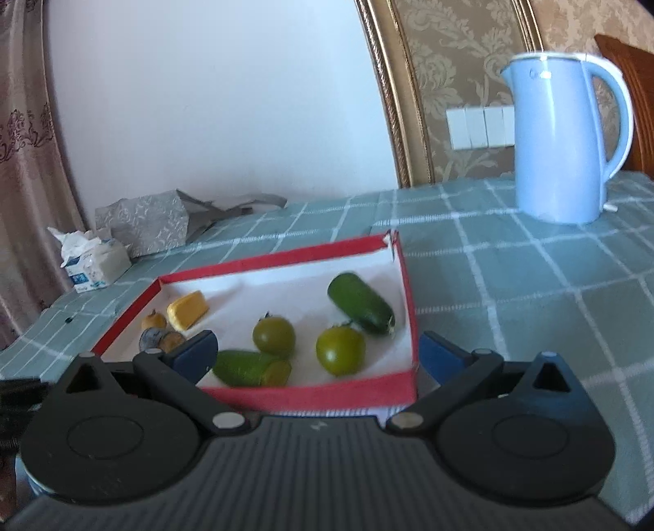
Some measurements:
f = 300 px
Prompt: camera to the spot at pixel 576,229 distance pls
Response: 28.9 cm.

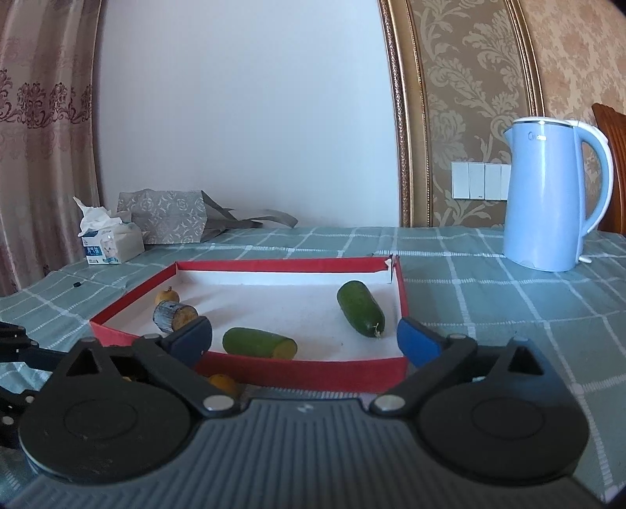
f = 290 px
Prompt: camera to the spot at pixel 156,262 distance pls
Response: 53.4 cm.

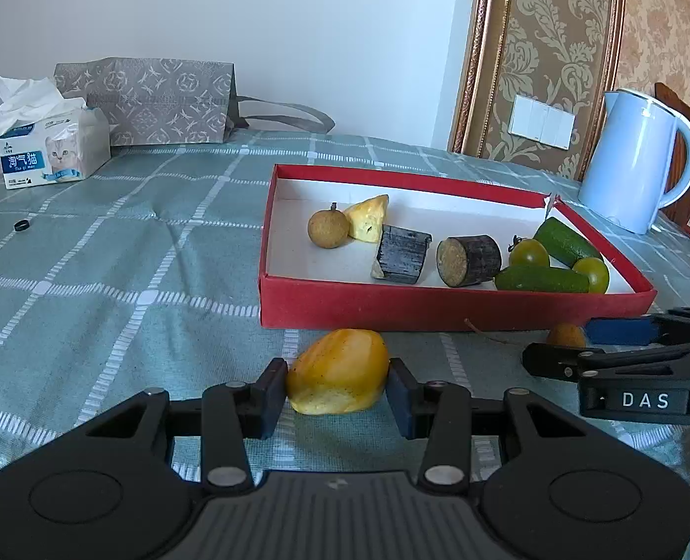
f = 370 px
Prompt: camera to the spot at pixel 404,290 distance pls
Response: 18.7 cm.

